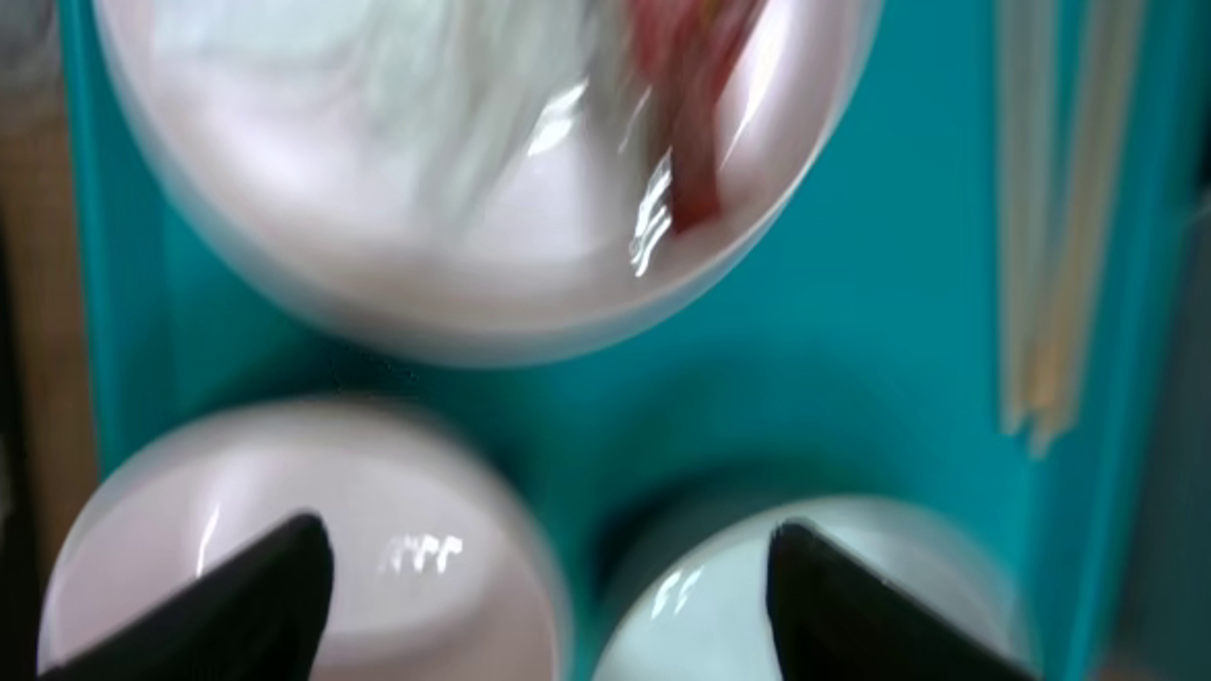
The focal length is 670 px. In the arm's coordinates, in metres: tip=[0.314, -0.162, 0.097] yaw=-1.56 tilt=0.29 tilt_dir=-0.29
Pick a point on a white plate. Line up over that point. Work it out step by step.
White plate: pixel (516, 296)
Where the gripper would land: (517, 360)
Gap right in the picture: about -0.001 m
Gap up in the picture: about 0.021 m
Picture right, in the arm's axes = (cos(yaw), sin(yaw)) = (cos(-1.56), sin(-1.56)) = (0.011, -1.000)
Picture up, in the arm's axes = (-sin(yaw), cos(yaw)) = (1.000, 0.011)
Move = gap right * picture right + gap up * picture up = -0.001 * (0.011, -1.000) + 0.021 * (1.000, 0.011) = (0.021, 0.001) m
Goal = tip + move = (0.314, -0.162) + (0.021, 0.001) = (0.335, -0.161) m
Distance to move = sqrt(0.021^2 + 0.001^2) = 0.021 m
Lined up already (within 0.02 m)? 0.021 >= 0.02, so no
